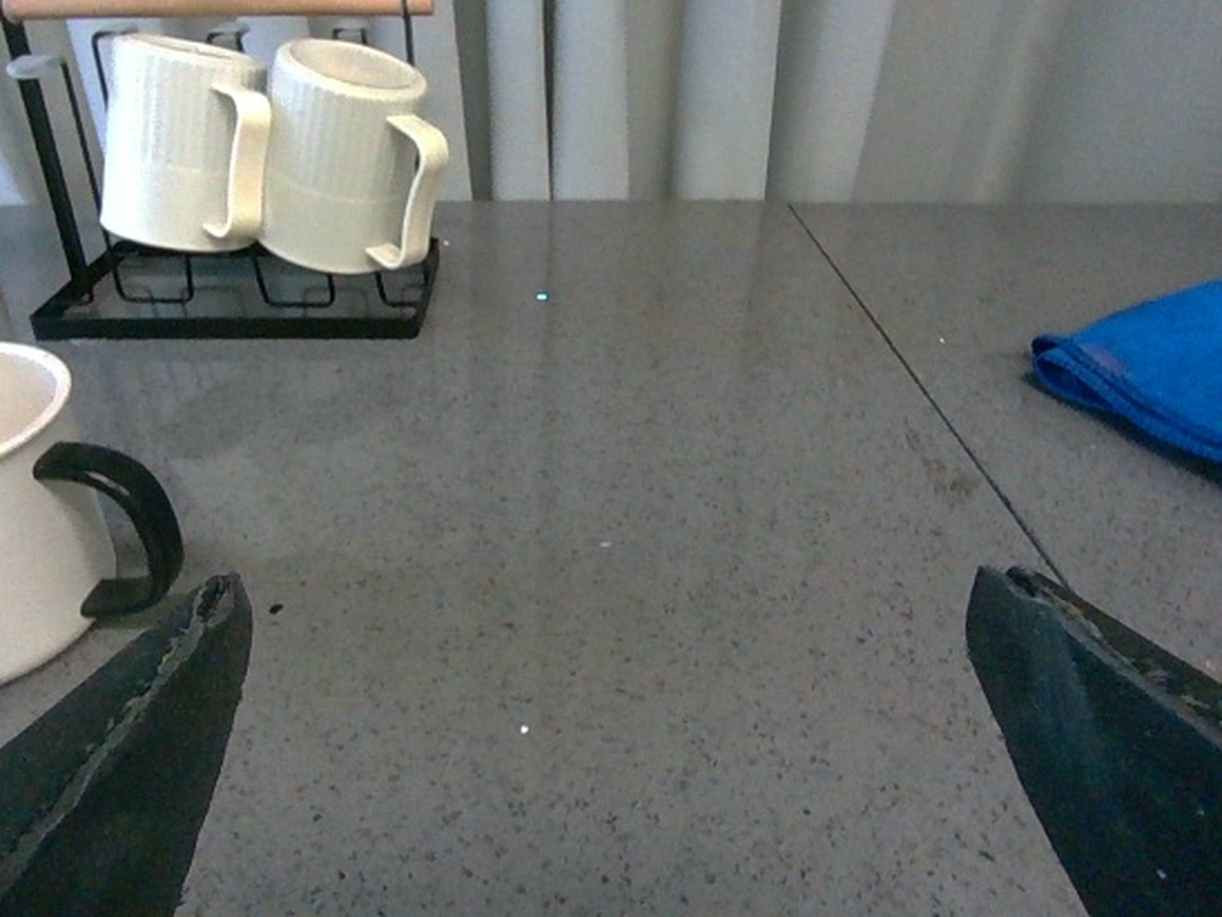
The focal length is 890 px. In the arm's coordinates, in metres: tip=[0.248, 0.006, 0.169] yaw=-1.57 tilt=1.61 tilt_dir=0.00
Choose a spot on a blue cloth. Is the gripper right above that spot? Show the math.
Blue cloth: pixel (1145, 367)
Spot straight below the gripper: below the picture
Offset right in the picture ≈ 0.279 m
Offset up in the picture ≈ 0.283 m
Picture right, in the arm's axes = (cos(yaw), sin(yaw)) = (cos(-1.57), sin(-1.57)) = (0.001, -1.000)
Picture up, in the arm's axes = (-sin(yaw), cos(yaw)) = (1.000, 0.001)
Move = offset right · picture right + offset up · picture up = 0.279 · (0.001, -1.000) + 0.283 · (1.000, 0.001) = (0.283, -0.279) m
New position = tip + move = (0.248, 0.006) + (0.283, -0.279) = (0.531, -0.273) m
Length of the move = √(0.283² + (-0.279)²) = 0.397 m
Lined up (within 0.02 m)? 0.397 ≥ 0.02, so no
